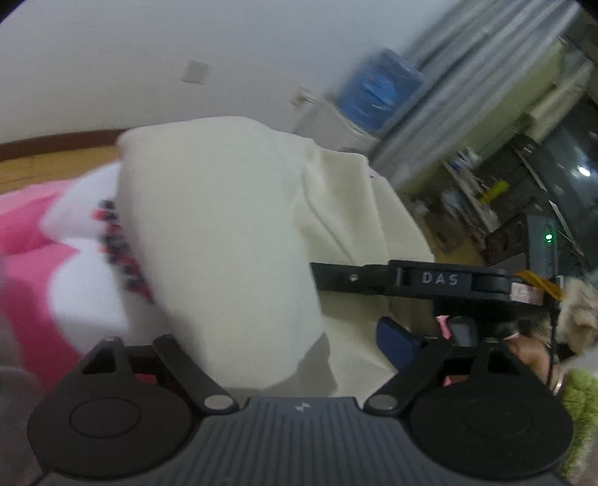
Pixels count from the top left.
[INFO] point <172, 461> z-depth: 1.5 inches.
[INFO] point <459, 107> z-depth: 41.0 inches.
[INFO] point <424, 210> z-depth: 79.3 inches.
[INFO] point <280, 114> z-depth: 50.3 inches.
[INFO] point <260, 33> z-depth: 31.1 inches.
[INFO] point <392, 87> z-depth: 42.8 inches.
